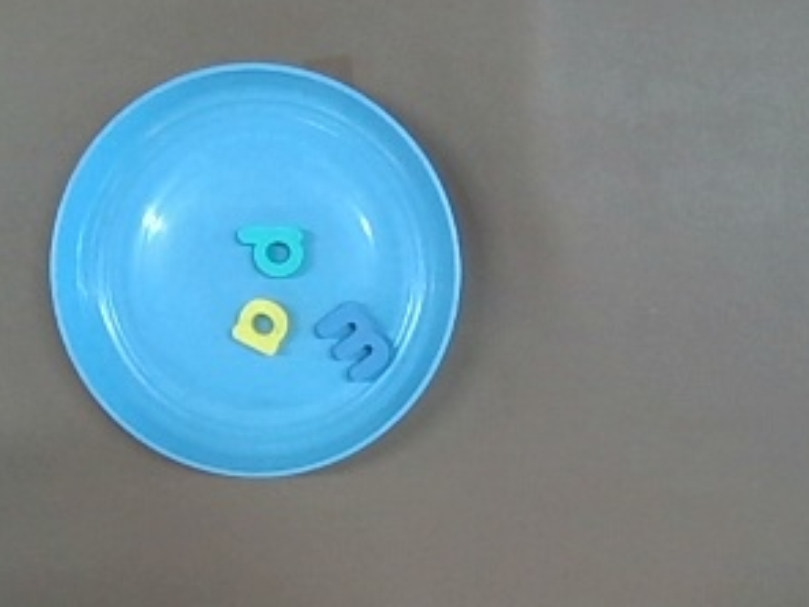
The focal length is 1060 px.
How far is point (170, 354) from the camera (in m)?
0.532
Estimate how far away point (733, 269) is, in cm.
52.2
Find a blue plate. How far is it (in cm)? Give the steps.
Position in the image: (228, 149)
Opposite edges: (50, 269), (460, 269)
Apparent size = 460 − 50 = 410 px
Real size ≈ 19.7 cm
Distance = focal length × real size ÷ apparent size = 1060 × 19.7 ÷ 410 = 50.9 cm
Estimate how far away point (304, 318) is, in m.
0.528
